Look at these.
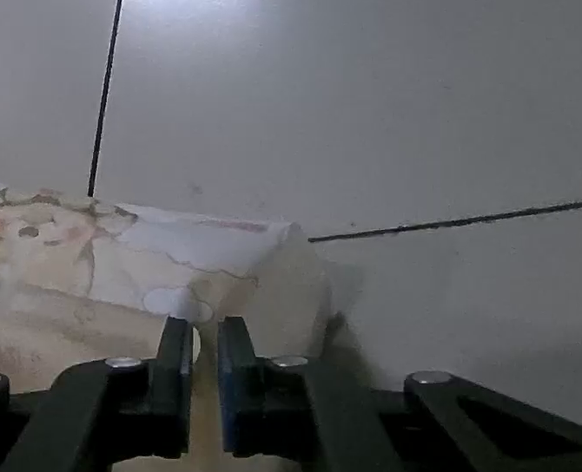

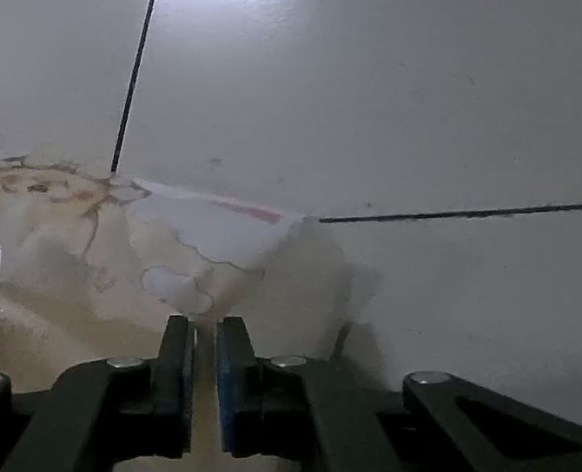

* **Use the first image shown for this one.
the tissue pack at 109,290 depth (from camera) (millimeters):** 156
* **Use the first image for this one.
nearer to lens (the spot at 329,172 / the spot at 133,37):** spot at 329,172
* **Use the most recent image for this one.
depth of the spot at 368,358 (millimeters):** 227
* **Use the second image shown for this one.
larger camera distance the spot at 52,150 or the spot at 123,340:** spot at 52,150
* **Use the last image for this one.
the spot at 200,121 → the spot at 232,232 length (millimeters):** 139
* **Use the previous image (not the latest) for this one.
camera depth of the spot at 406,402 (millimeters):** 92
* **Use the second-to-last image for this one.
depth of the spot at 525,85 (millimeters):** 250
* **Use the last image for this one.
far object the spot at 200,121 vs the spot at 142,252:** spot at 200,121
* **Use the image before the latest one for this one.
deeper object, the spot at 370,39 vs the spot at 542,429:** spot at 370,39
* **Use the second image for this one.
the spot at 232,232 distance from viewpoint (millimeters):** 160
